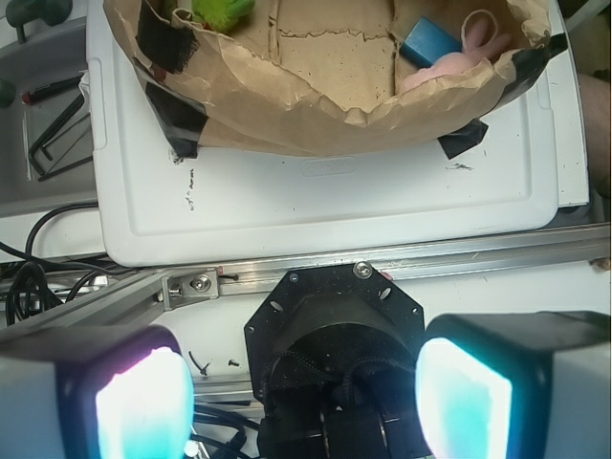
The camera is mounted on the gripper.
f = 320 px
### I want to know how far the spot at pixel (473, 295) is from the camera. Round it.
Roughly 0.28 m from the viewpoint.

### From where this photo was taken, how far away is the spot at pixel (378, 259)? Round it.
Roughly 0.28 m.

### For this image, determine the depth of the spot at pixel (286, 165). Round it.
Estimated at 0.28 m.

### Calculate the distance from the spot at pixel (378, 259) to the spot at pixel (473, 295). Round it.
They're about 0.10 m apart.

